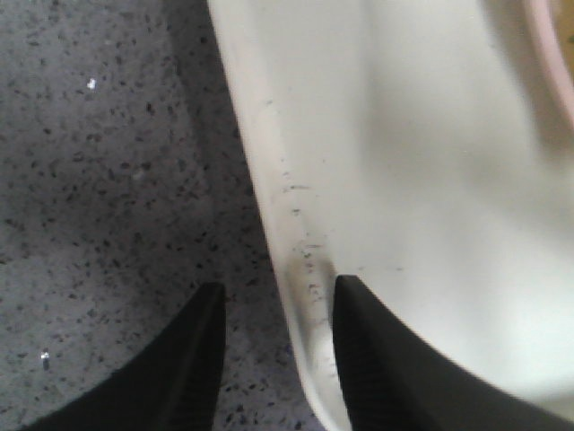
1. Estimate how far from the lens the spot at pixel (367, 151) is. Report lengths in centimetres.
About 13 centimetres from the camera.
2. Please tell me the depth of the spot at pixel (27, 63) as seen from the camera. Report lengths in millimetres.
Roughly 131 millimetres from the viewpoint.
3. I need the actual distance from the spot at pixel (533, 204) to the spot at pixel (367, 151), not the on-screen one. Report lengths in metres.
About 0.05 metres apart.
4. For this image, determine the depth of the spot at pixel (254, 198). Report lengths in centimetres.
Somewhere near 13 centimetres.
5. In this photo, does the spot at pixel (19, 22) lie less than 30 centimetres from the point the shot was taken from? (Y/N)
Y.
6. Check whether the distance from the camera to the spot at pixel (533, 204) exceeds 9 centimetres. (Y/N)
Y.
